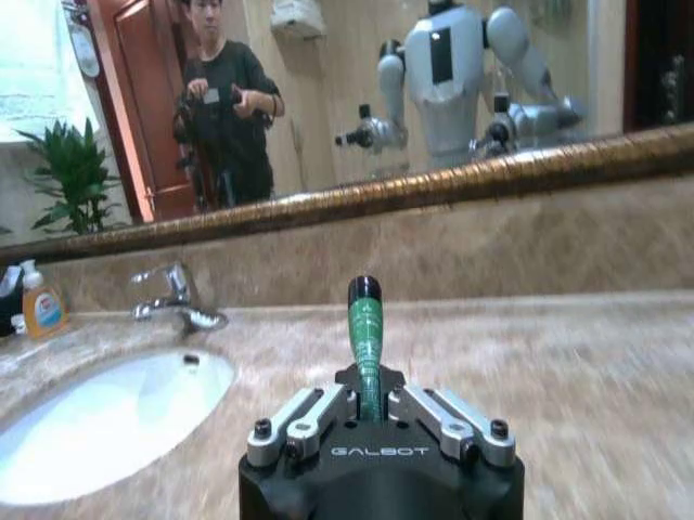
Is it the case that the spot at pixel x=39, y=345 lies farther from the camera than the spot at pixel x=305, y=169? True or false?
false
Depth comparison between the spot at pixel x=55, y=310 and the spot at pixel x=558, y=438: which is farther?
spot at pixel x=55, y=310
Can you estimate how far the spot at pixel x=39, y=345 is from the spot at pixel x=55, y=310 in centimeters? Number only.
10.8
